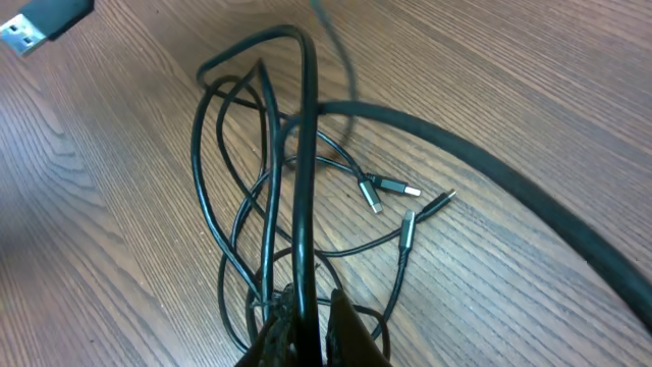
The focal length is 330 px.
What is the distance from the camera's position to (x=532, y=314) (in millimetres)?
233

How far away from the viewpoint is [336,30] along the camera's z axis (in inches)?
14.13

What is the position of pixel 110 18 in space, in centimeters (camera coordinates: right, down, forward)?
(-29.9, -22.9, 46.0)

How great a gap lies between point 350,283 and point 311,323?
20.4 cm

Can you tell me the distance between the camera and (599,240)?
23.9 centimetres

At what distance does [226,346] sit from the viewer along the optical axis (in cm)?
27.6

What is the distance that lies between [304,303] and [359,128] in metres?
0.25

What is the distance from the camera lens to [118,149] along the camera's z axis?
1.232 ft

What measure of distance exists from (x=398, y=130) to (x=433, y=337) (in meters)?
0.17

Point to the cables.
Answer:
(303, 184)

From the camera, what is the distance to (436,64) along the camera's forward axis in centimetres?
31.7

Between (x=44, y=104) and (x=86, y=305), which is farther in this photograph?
(x=44, y=104)

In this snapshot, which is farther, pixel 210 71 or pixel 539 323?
pixel 210 71

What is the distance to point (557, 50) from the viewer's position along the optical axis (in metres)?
0.29

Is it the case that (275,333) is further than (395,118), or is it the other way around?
(395,118)

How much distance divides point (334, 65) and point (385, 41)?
5.8 cm

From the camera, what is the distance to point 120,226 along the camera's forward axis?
1.115 feet

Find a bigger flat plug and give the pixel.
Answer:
(46, 22)

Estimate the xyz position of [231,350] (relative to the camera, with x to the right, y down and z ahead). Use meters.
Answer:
(-0.076, 0.140, 0.274)
